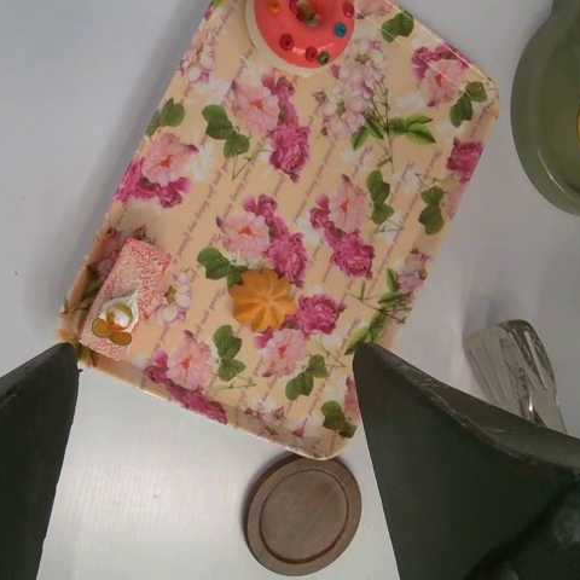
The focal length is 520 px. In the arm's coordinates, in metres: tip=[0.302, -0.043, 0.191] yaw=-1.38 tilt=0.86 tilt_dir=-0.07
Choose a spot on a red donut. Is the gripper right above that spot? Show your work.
Red donut: pixel (299, 29)
Spot straight below the gripper: (144, 309)
Offset right in the image ≈ 0.092 m
Offset up in the image ≈ 0.161 m
Image right, in the arm's axes = (cos(yaw), sin(yaw)) = (cos(-1.38), sin(-1.38)) = (0.190, -0.982)
Image up, in the arm's axes = (-sin(yaw), cos(yaw)) = (0.982, 0.190)
Move = offset right × image right + offset up × image up = 0.092 × (0.190, -0.982) + 0.161 × (0.982, 0.190) = (0.176, -0.060) m
Target = tip + move = (0.302, -0.043) + (0.176, -0.060) = (0.478, -0.103) m
Length of the move = √(0.176² + (-0.060)²) = 0.186 m
Lined up (within 0.02 m)? 0.186 ≥ 0.02, so no
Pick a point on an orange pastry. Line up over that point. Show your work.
Orange pastry: pixel (262, 305)
Spot straight below the gripper: (144, 309)
Offset right in the image ≈ 0.078 m
Offset up in the image ≈ -0.002 m
Image right, in the arm's axes = (cos(yaw), sin(yaw)) = (cos(-1.38), sin(-1.38)) = (0.190, -0.982)
Image up, in the arm's axes = (-sin(yaw), cos(yaw)) = (0.982, 0.190)
Move = offset right × image right + offset up × image up = 0.078 × (0.190, -0.982) + (-0.002) × (0.982, 0.190) = (0.013, -0.077) m
Target = tip + move = (0.302, -0.043) + (0.013, -0.077) = (0.315, -0.120) m
Length of the move = √(0.013² + (-0.077)²) = 0.078 m
Lined up before the move (within 0.02 m)? 0.078 ≥ 0.02, so no
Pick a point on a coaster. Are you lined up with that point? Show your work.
Coaster: pixel (306, 496)
Spot straight below the gripper: (144, 309)
Offset right in the image ≈ 0.116 m
Offset up in the image ≈ -0.138 m
Image right, in the arm's axes = (cos(yaw), sin(yaw)) = (cos(-1.38), sin(-1.38)) = (0.190, -0.982)
Image up, in the arm's axes = (-sin(yaw), cos(yaw)) = (0.982, 0.190)
Move = offset right × image right + offset up × image up = 0.116 × (0.190, -0.982) + (-0.138) × (0.982, 0.190) = (-0.113, -0.140) m
Target = tip + move = (0.302, -0.043) + (-0.113, -0.140) = (0.189, -0.183) m
Length of the move = √((-0.113)² + (-0.140)²) = 0.180 m
Lined up (within 0.02 m)? 0.180 ≥ 0.02, so no
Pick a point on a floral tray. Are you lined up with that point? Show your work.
Floral tray: pixel (299, 174)
Spot straight below the gripper: (144, 309)
Offset right in the image ≈ 0.108 m
Offset up in the image ≈ 0.083 m
Image right, in the arm's axes = (cos(yaw), sin(yaw)) = (cos(-1.38), sin(-1.38)) = (0.190, -0.982)
Image up, in the arm's axes = (-sin(yaw), cos(yaw)) = (0.982, 0.190)
Move = offset right × image right + offset up × image up = 0.108 × (0.190, -0.982) + 0.083 × (0.982, 0.190) = (0.102, -0.090) m
Target = tip + move = (0.302, -0.043) + (0.102, -0.090) = (0.404, -0.133) m
Length of the move = √(0.102² + (-0.090)²) = 0.136 m
Lined up (within 0.02 m)? 0.136 ≥ 0.02, so no
